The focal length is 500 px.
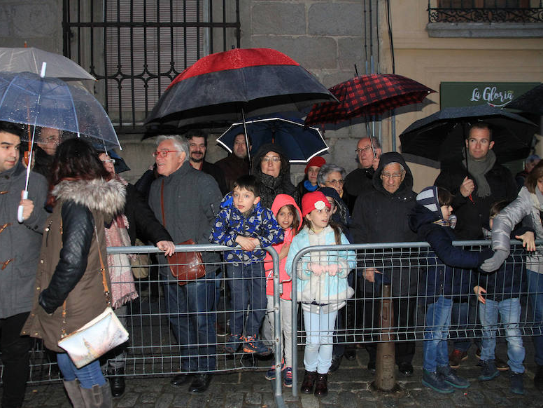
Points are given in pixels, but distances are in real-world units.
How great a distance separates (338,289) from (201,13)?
584 centimetres

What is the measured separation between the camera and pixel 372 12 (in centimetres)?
803

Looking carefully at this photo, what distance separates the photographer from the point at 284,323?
4464mm

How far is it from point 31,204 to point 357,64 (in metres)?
6.06

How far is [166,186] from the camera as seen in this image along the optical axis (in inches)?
175

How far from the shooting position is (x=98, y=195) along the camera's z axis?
3.20 m

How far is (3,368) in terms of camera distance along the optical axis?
3749 mm

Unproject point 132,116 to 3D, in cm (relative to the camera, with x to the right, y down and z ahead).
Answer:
(-224, -141, 809)

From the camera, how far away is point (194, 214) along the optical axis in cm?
436

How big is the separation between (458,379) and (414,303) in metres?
0.72

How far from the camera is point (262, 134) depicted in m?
6.25

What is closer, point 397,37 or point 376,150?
point 376,150

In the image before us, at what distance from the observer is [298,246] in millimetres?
4338

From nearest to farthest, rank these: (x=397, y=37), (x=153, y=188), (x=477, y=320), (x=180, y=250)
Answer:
(x=180, y=250)
(x=153, y=188)
(x=477, y=320)
(x=397, y=37)

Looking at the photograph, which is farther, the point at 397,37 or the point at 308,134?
the point at 397,37

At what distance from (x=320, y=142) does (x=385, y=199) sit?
1.84m

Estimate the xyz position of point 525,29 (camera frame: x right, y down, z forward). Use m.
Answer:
(4.10, -2.81, 8.20)

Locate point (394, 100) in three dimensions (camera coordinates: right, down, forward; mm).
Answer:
(1518, -1277, 6264)

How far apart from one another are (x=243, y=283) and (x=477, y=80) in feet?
20.3

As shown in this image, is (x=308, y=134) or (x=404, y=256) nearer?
(x=404, y=256)

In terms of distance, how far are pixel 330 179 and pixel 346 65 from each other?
11.2ft

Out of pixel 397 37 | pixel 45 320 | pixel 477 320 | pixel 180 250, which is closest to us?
pixel 45 320

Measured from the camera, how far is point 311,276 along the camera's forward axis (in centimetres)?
408
